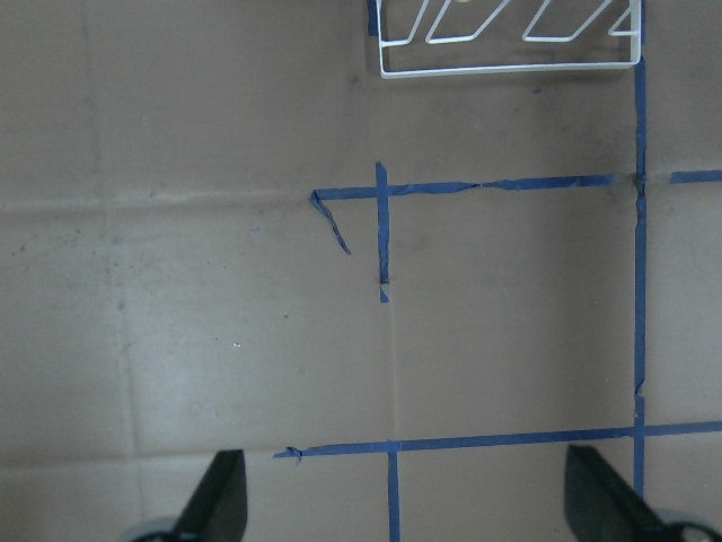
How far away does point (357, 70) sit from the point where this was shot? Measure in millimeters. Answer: The z-distance from the camera to point (357, 70) is 465 millimeters.
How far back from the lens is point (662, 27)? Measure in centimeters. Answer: The estimated depth of point (662, 27) from the camera is 46.5 centimeters.
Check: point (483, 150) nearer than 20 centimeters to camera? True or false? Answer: False
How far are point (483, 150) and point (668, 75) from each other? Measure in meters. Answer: In the real scene, point (483, 150) and point (668, 75) are separated by 0.180 meters, point to point.
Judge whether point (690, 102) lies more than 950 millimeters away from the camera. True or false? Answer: False
